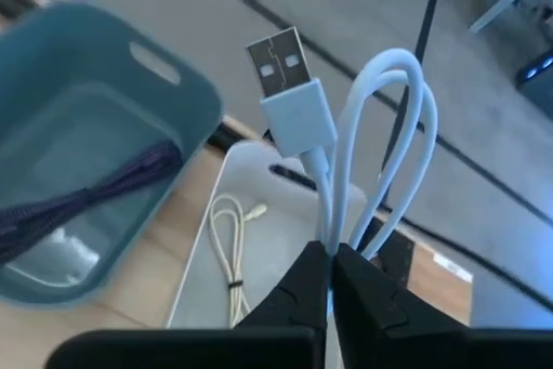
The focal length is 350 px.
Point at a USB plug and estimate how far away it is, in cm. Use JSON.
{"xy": [278, 58], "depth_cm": 9.1}
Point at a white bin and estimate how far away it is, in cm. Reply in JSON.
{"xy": [274, 206], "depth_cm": 34.3}
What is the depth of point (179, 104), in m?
0.308
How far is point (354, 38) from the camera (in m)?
1.936
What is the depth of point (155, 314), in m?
0.277
